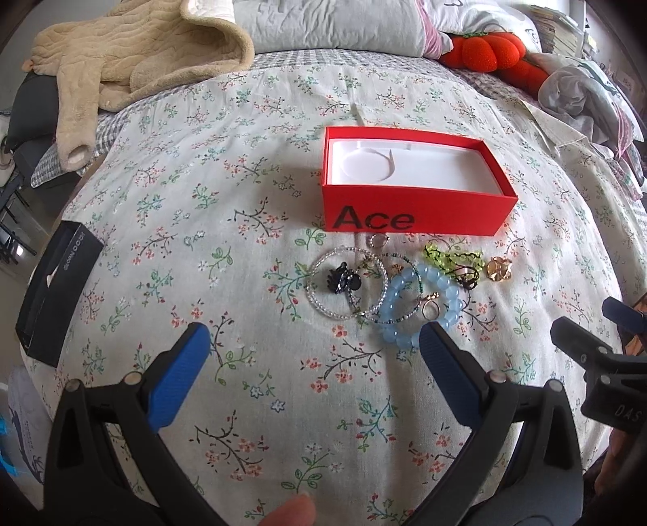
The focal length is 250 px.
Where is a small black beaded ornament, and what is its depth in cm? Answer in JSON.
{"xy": [342, 278], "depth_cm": 19.4}
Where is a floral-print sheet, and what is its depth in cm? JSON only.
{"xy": [203, 201], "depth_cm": 26.0}
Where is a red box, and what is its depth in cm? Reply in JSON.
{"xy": [378, 205], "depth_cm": 19.3}
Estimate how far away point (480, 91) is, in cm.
46.2
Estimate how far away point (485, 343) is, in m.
0.15
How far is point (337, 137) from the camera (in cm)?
23.6
